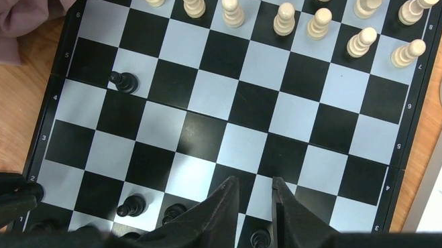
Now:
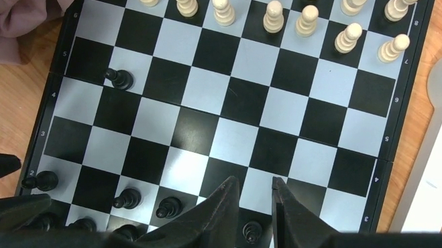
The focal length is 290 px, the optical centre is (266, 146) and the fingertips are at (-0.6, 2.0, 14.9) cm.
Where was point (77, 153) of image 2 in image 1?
[79, 158]
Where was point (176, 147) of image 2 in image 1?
[182, 153]
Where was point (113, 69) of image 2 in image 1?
[117, 72]
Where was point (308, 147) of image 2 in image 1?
[318, 154]
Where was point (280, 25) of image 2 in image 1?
[291, 27]
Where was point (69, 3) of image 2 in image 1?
[71, 2]
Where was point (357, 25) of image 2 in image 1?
[372, 30]
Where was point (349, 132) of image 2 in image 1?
[361, 139]
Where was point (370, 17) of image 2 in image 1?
[383, 20]
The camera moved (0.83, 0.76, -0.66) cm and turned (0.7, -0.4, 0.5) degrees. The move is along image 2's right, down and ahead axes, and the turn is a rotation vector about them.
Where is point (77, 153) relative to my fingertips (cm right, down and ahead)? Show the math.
Same point in image 1: (79, 158)
Lens distortion: small
With the camera's turn undone = (79, 158) rotated by (-0.7, 0.4, -0.5) degrees = (82, 163)
Disparity in y = 163 - 153 = 10 px
Pixels from centre = 163 - 146 = 17 px
Depth = (focal length * move down - pixels from centre * move ahead) / disparity = (290 * 0.76 - 17 * (-0.66)) / 10 = (220.4 - (-11.22)) / 10 = 231.62 / 10 = 23.2 cm
Right of the camera ≈ -15.3 cm
Down from the camera ≈ 0.6 cm
Offset = (right, down, depth) - fingertips = (-15.3, 0.6, 23.2) - (-0.6, 2.0, 14.9) = (-14.7, -1.4, 8.3) cm
Between the fingers? no
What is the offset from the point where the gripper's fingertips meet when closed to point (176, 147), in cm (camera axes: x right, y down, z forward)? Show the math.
Same point in image 1: (182, 153)
Lens distortion: small
With the camera's turn undone = (182, 153) rotated by (-0.7, 0.4, -0.5) degrees = (184, 157)
Disparity in y = 157 - 147 = 10 px
Pixels from centre = 157 - 146 = 11 px
Depth = (focal length * move down - pixels from centre * move ahead) / disparity = (290 * 0.76 - 11 * (-0.66)) / 10 = (220.4 - (-7.26)) / 10 = 227.66 / 10 = 22.8 cm
Right of the camera = (x - centre x) * depth / focal length = (176 - 266) * 22.8 / 290 = -7.1 cm
Down from the camera = (y - centre y) * depth / focal length = (147 - 146) * 22.8 / 290 = 0.1 cm
Offset = (right, down, depth) - fingertips = (-7.1, 0.1, 22.8) - (-0.6, 2.0, 14.9) = (-6.5, -1.9, 7.9) cm
Between the fingers? no
